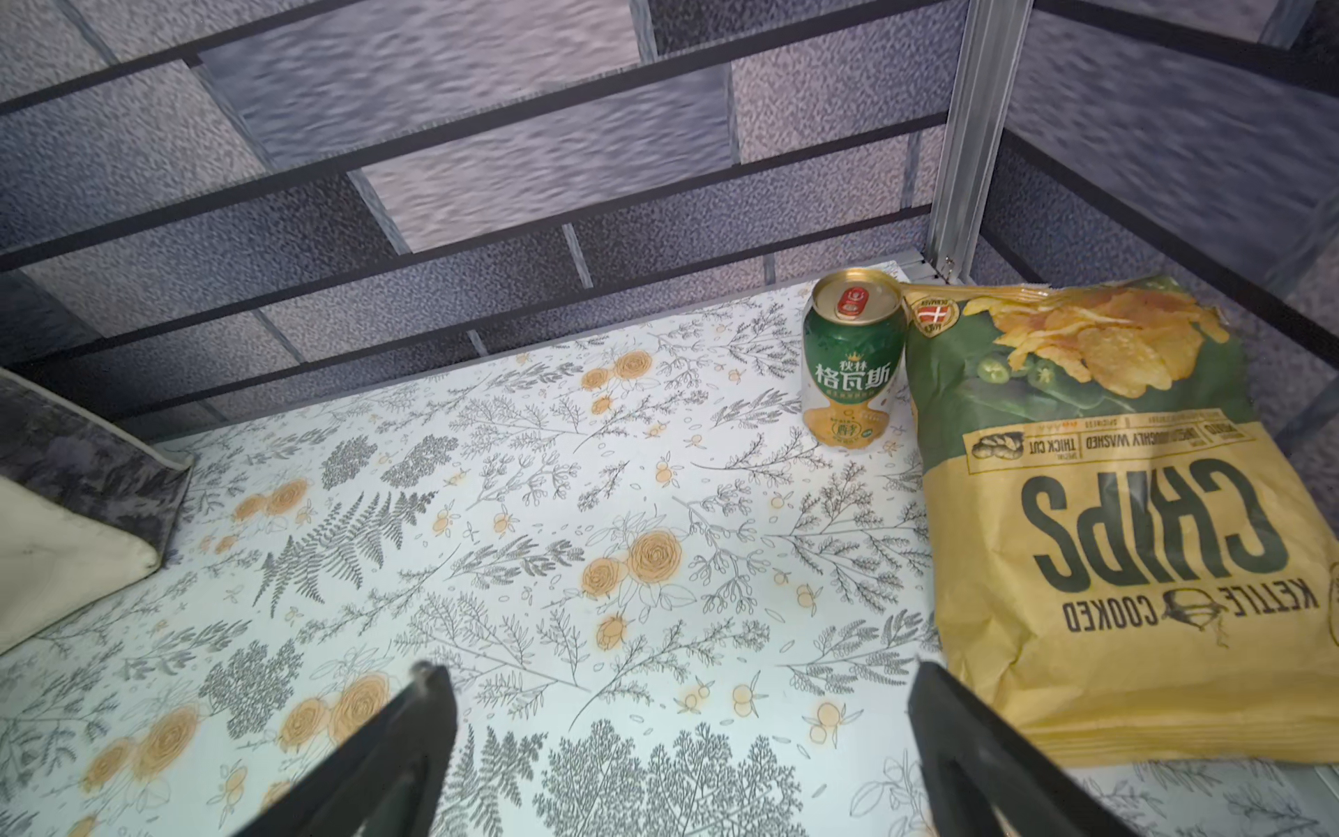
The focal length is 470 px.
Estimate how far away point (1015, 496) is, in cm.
24.7
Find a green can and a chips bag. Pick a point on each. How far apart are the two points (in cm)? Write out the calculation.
Green can: at (855, 370), depth ≈ 29.8 cm
Chips bag: at (1123, 508), depth ≈ 23.6 cm
Difference across the image ≈ 13.2 cm
Depth difference = 29.8 − 23.6 = 6.2 cm
Total distance = √(difference across the image² + depth difference²) = √(13.2² + 6.2²) = 14.6 cm
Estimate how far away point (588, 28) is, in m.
0.387
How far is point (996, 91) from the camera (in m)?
0.416
